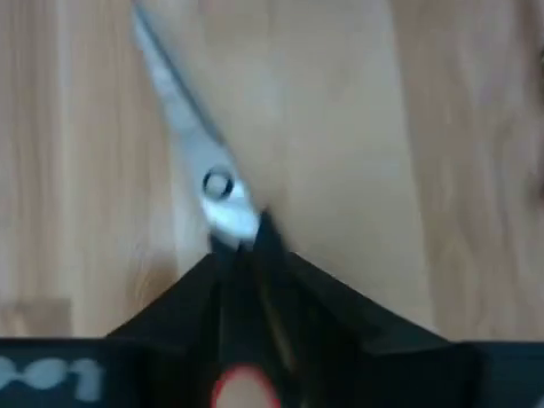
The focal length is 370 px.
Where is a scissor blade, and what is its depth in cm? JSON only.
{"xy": [233, 218], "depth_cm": 12.6}
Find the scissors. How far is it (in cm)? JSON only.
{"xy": [258, 315], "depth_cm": 11.8}
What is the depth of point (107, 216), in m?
0.144
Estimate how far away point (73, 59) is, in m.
0.151
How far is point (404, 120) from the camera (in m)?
0.131
